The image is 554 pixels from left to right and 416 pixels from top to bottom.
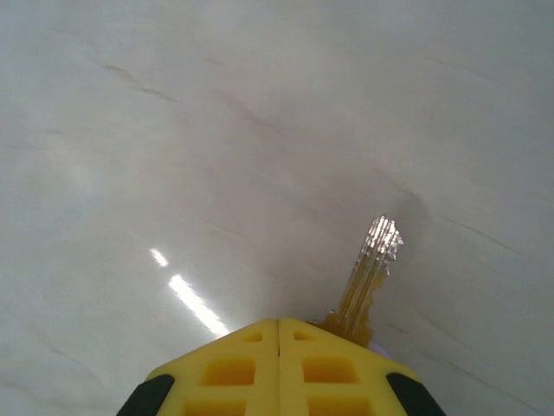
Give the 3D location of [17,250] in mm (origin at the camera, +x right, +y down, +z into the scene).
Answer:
(-89, 14, 117)

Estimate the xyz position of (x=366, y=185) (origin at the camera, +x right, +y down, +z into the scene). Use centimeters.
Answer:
(2.5, -0.6, 9.1)

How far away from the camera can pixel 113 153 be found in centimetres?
10.9

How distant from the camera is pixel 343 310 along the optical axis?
0.302 feet

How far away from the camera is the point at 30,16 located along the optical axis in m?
0.116

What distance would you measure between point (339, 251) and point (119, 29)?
98 millimetres

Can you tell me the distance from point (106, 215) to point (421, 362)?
10.2 cm

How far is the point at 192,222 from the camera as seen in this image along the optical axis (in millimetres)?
103

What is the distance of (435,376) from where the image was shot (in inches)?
3.41

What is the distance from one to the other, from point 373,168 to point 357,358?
4.8cm

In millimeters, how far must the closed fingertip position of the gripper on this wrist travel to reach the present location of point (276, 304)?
9

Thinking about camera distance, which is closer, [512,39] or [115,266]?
[512,39]

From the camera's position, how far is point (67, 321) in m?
0.113

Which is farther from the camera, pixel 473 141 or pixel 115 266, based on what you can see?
pixel 115 266

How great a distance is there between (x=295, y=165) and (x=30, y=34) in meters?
0.104

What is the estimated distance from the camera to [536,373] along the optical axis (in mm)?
81

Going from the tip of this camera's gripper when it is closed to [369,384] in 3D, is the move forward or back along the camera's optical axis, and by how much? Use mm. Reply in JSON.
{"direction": "back", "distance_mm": 33}

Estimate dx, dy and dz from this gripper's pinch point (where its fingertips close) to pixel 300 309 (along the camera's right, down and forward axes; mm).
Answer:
(6, -7, 2)

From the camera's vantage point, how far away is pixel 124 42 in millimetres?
108

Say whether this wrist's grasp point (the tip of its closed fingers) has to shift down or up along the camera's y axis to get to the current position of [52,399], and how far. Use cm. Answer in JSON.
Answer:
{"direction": "down", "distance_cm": 2.9}

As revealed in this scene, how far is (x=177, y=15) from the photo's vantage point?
0.341 ft

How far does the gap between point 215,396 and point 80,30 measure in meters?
0.119

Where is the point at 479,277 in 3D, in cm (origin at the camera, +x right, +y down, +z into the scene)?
(5.2, 1.7, 8.4)

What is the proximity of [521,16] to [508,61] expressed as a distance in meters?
0.011

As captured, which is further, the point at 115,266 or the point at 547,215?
the point at 115,266
